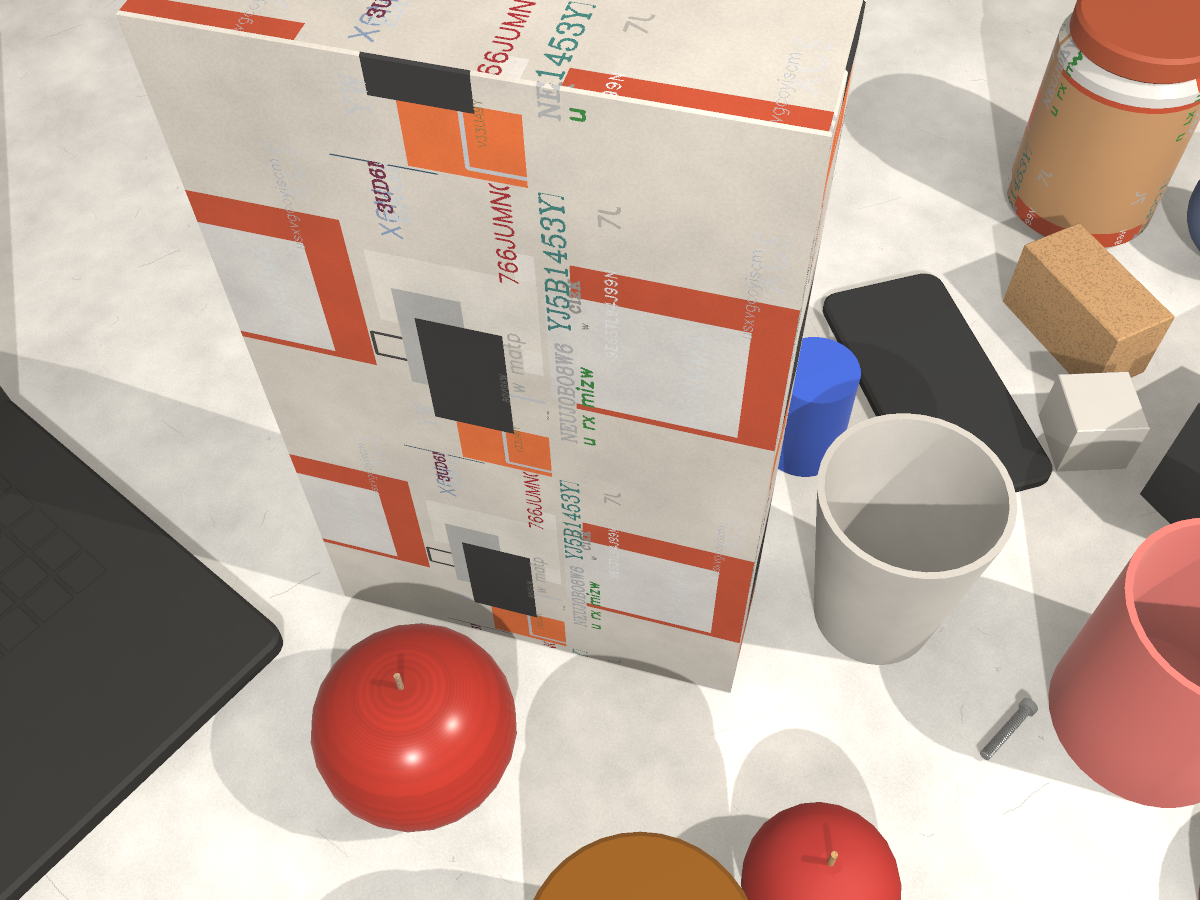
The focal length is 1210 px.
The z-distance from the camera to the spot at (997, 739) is 52.3 cm.
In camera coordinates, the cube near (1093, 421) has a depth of 58.4 cm.
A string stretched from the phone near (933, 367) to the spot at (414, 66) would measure 40.9 cm.
